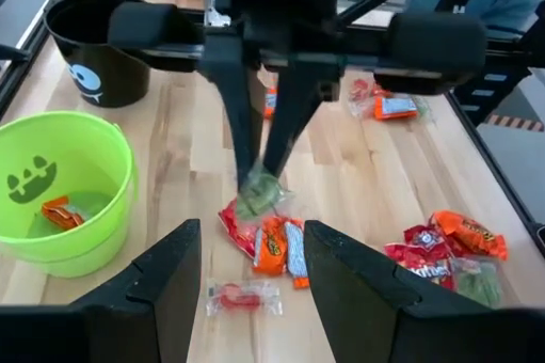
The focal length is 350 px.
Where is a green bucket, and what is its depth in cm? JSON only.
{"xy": [54, 155], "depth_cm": 37.9}
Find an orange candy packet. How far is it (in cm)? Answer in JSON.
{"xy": [486, 243], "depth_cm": 41.3}
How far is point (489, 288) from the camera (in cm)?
38.4
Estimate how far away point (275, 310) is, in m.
0.36
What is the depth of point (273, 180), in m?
0.18
